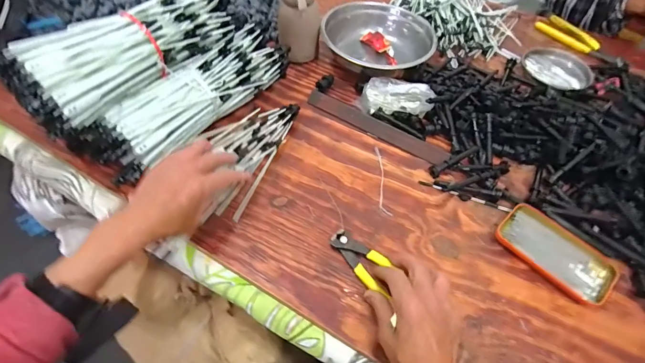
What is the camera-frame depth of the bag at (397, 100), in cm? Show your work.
Edges: (359, 100), (433, 104)
True size across the line of sight: about 13.1 cm
Size in pixels = sqrt((433 - 359)^2 + (104 - 100)^2) = 74 px
Focal length: about 360 px
Distance = focal length * true size / size in pixels = 360 * 13.1 / 74 = 63.7 cm
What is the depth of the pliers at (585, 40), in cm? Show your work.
Edges: (540, 20), (621, 66)
True size across the line of sight: about 21.4 cm
Size in pixels = sqrt((621 - 540)^2 + (66 - 20)^2) = 93 px
Distance = focal length * true size / size in pixels = 360 * 21.4 / 93 = 82.8 cm
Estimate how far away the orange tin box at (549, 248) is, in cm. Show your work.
Edges: (506, 215), (610, 293)
True size across the line of sight: about 17.4 cm
Size in pixels = sqrt((610 - 506)^2 + (293 - 215)^2) = 130 px
Distance = focal length * true size / size in pixels = 360 * 17.4 / 130 = 48.2 cm
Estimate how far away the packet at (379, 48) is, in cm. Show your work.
Edges: (362, 35), (397, 64)
True size across the line of sight: about 9.2 cm
Size in pixels = sqrt((397 - 362)^2 + (64 - 35)^2) = 45 px
Distance = focal length * true size / size in pixels = 360 * 9.2 / 45 = 73.6 cm
